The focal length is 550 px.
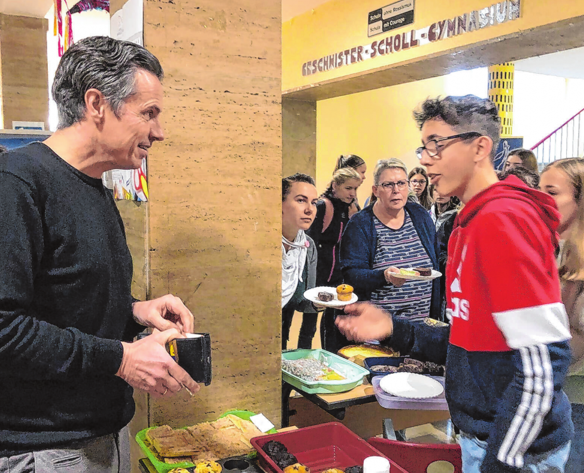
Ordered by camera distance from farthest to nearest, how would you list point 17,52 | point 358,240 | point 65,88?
point 17,52 → point 358,240 → point 65,88

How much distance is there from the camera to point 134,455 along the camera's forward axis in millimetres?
2308

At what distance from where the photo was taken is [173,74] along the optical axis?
206 centimetres

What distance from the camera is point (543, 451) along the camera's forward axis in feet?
4.31

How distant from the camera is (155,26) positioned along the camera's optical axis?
6.62 feet

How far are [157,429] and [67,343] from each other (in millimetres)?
911

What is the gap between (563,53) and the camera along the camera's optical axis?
954 centimetres

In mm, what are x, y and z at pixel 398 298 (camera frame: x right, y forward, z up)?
(592, 3078, -346)

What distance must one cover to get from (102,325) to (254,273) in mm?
930

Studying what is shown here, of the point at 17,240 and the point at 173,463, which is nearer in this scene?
the point at 17,240

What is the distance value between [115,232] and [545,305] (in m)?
1.08

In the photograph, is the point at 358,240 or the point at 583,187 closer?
the point at 583,187

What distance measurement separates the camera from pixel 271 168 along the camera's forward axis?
228 centimetres

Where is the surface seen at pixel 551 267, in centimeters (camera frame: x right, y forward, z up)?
(64, 135, -8)

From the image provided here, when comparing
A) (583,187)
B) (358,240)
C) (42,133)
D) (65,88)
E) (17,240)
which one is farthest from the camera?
(42,133)

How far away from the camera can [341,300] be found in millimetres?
3110

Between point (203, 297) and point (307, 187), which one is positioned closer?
point (203, 297)

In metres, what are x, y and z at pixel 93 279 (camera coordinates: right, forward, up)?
(-0.48, 1.35, -0.11)

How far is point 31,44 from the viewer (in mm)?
7622

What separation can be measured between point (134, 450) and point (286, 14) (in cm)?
693

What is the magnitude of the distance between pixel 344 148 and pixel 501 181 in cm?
725

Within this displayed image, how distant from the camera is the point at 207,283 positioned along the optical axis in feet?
7.14

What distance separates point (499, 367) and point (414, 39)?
198 inches
